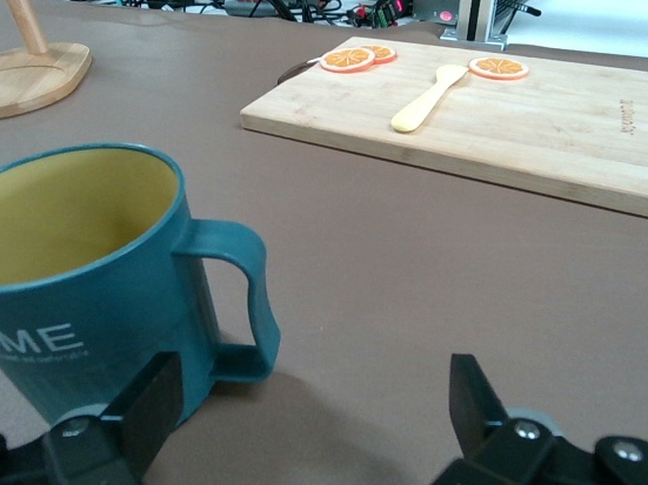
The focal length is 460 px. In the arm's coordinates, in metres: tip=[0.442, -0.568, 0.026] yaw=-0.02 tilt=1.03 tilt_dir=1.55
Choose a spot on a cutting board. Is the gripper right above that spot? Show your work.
Cutting board: pixel (572, 132)
Spot straight below the gripper: (321, 430)
Gap right in the picture ≈ 0.190 m
Gap up in the picture ≈ 0.222 m
Picture right, in the arm's axes = (cos(yaw), sin(yaw)) = (cos(-0.02), sin(-0.02)) = (1.000, -0.020)
Picture up, in the arm's axes = (-sin(yaw), cos(yaw)) = (0.020, 1.000)
Move = gap right · picture right + gap up · picture up = 0.190 · (1.000, -0.020) + 0.222 · (0.020, 1.000) = (0.194, 0.218) m
Goal = tip + move = (0.442, -0.568) + (0.194, 0.218) = (0.636, -0.350) m
Distance to move = √(0.194² + 0.218²) = 0.292 m
Lined up (within 0.02 m)? 0.292 ≥ 0.02, so no
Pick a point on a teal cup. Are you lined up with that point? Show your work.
Teal cup: pixel (86, 249)
Spot straight below the gripper: (321, 430)
Gap right in the picture ≈ -0.104 m
Gap up in the picture ≈ 0.058 m
Picture right, in the arm's axes = (cos(yaw), sin(yaw)) = (cos(-0.02), sin(-0.02)) = (1.000, -0.020)
Picture up, in the arm's axes = (-sin(yaw), cos(yaw)) = (0.020, 1.000)
Move = gap right · picture right + gap up · picture up = -0.104 · (1.000, -0.020) + 0.058 · (0.020, 1.000) = (-0.103, 0.060) m
Goal = tip + move = (0.442, -0.568) + (-0.103, 0.060) = (0.339, -0.508) m
Distance to move = √((-0.103)² + 0.060²) = 0.119 m
Lined up (within 0.02 m)? 0.119 ≥ 0.02, so no
